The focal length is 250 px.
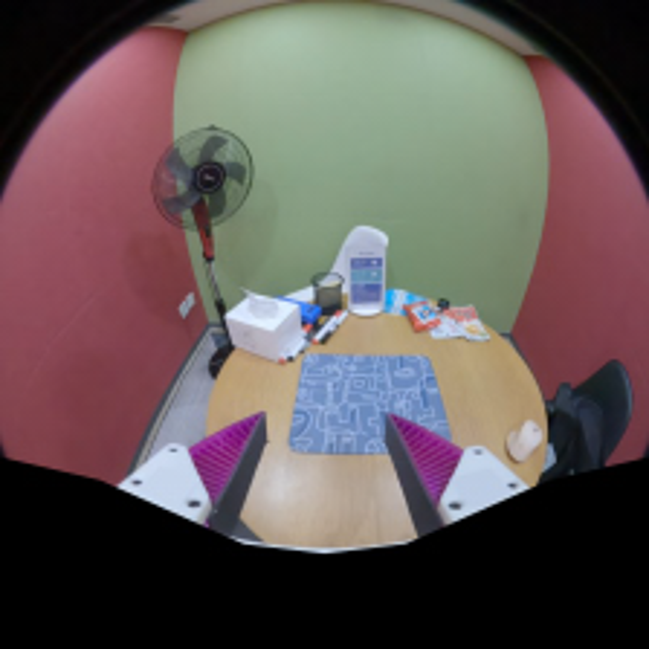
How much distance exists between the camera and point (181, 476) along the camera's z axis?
71mm

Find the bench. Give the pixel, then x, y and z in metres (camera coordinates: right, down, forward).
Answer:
(485, 389), at (0.370, 0.152, 0.485)

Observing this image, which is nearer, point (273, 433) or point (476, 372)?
point (273, 433)

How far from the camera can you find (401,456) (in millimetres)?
111

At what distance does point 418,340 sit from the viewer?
0.634 m

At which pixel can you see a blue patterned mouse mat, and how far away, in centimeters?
(357, 401), 48.6 centimeters

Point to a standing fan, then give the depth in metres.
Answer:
(204, 183), 0.777 metres

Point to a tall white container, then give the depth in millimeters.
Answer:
(366,270), 666 millimeters

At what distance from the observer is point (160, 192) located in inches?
28.03

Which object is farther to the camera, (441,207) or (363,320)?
(441,207)

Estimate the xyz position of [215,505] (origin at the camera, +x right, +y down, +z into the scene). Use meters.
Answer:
(-0.038, 0.064, 0.065)

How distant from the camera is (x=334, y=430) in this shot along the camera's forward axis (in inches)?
17.08

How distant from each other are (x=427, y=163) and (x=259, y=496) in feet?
4.946

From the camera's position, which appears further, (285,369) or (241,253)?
(241,253)

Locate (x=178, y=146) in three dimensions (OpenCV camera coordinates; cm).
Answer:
(-56.3, -68.1, 65.6)

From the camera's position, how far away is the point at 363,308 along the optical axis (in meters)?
0.728

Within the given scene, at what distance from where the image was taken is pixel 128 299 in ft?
3.198

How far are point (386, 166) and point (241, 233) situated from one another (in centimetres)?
91.5

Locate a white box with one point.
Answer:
[265, 323]

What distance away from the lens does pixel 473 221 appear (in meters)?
1.230

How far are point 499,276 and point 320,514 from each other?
5.731ft

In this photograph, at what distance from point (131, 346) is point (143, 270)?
40.1 centimetres

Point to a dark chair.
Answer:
[595, 415]
